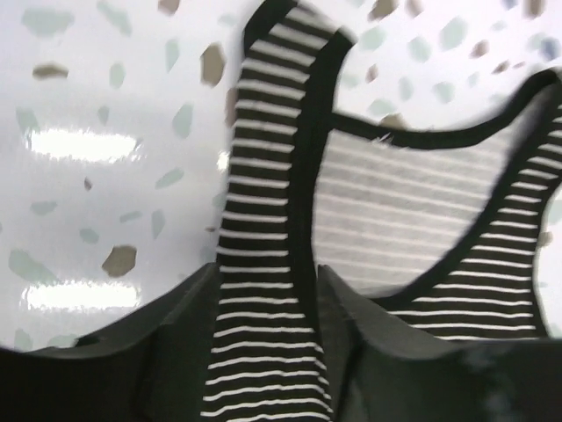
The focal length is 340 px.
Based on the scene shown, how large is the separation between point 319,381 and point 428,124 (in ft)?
0.574

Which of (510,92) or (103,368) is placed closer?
(103,368)

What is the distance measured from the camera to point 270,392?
209 millimetres

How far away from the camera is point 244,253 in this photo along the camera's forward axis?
7.59 inches

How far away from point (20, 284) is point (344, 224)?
0.174 meters

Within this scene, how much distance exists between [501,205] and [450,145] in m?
0.061

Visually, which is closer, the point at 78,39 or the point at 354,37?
the point at 78,39

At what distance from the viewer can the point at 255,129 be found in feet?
0.609

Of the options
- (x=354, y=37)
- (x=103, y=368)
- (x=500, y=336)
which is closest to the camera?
(x=103, y=368)

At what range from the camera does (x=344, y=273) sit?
8.38 inches

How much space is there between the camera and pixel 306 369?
21.3 cm

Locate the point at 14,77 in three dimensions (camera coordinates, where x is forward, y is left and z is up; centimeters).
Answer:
(15.5, 12.5, 6.2)

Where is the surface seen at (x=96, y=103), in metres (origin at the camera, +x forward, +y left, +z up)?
(0.165, 0.093, 0.054)

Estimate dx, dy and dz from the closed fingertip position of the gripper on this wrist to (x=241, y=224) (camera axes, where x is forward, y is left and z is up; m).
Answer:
(0.042, 0.017, 0.018)

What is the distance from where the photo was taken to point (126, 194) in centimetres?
17.4

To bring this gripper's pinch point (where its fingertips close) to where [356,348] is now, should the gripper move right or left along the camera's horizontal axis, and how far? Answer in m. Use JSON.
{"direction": "right", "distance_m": 0.023}

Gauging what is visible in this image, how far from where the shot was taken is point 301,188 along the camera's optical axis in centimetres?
19.6

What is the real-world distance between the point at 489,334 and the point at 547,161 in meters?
0.130

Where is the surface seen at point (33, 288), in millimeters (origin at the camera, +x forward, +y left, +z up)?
(169, 126, -37)

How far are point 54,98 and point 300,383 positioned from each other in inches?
8.16

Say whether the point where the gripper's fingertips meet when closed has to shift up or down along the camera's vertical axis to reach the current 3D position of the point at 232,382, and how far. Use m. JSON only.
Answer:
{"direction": "down", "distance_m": 0.075}

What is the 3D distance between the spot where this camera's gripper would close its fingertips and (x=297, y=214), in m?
0.057

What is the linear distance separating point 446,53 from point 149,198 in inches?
7.71

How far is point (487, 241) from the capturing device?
0.778 feet

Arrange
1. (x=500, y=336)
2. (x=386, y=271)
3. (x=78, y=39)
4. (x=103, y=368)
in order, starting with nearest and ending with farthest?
(x=103, y=368) → (x=78, y=39) → (x=386, y=271) → (x=500, y=336)

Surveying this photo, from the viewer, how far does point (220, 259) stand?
19.0 cm
